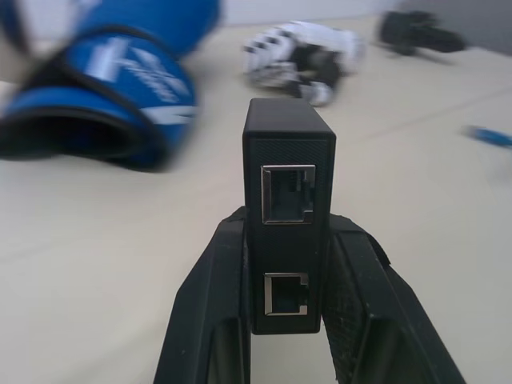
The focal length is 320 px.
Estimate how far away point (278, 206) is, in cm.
7.4
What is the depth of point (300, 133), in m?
0.070
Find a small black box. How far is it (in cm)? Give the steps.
Position in the image: (289, 142)
Endpoints: (247, 216), (328, 216)
Size in the image = 328 - 247 = 81 px
Real size ≈ 1.9 cm
Depth = focal length * real size / size in the image = 320 * 1.9 / 81 = 7.5 cm
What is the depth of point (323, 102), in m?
0.354
